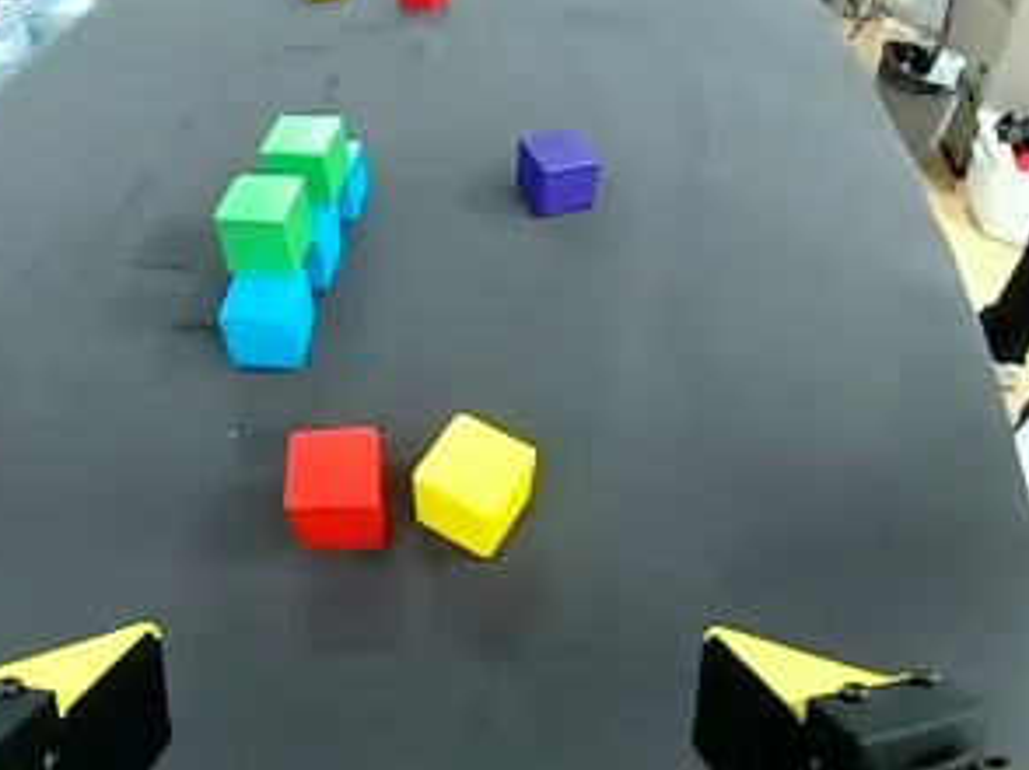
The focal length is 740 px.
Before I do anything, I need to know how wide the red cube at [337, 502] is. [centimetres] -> approx. 3.2 centimetres
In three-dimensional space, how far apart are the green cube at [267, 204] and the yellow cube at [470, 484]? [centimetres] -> approx. 13.5 centimetres
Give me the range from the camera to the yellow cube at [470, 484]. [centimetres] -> approx. 22.9 centimetres
